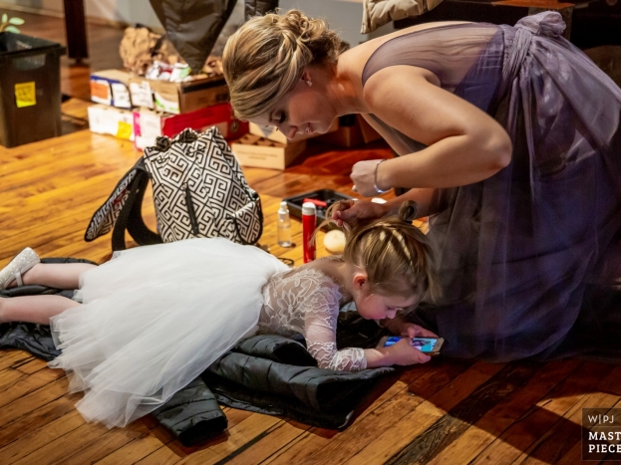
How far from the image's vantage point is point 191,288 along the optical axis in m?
1.91

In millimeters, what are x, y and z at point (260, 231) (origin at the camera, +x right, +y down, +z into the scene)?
(-158, -3, 2519)

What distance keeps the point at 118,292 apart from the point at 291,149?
5.19 ft

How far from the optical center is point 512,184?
1.83 meters

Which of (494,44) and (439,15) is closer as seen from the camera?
(494,44)

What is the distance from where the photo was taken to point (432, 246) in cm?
192

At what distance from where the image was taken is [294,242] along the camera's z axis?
2666 mm

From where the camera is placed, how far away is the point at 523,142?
181 cm

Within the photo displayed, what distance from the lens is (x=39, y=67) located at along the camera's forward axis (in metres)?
3.54

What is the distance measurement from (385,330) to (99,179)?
162cm

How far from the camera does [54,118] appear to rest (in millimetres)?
3676

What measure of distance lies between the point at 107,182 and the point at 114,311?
140 cm

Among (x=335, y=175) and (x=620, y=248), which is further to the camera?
(x=335, y=175)

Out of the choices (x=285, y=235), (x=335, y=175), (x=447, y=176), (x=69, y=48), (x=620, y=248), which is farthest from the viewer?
(x=69, y=48)

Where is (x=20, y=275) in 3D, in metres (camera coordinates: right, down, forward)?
(-0.81, 0.12, 2.21)

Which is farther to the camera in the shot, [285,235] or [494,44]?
[285,235]

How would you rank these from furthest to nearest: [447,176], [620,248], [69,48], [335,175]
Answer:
1. [69,48]
2. [335,175]
3. [620,248]
4. [447,176]

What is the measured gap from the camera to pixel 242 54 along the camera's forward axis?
5.67ft

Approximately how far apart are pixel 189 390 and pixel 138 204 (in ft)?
2.97

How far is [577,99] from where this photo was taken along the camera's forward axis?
180 centimetres

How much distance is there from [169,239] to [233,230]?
22cm

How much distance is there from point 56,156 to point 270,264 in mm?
1750

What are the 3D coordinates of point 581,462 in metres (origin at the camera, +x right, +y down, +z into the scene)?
(0.55, 0.47, 1.61)
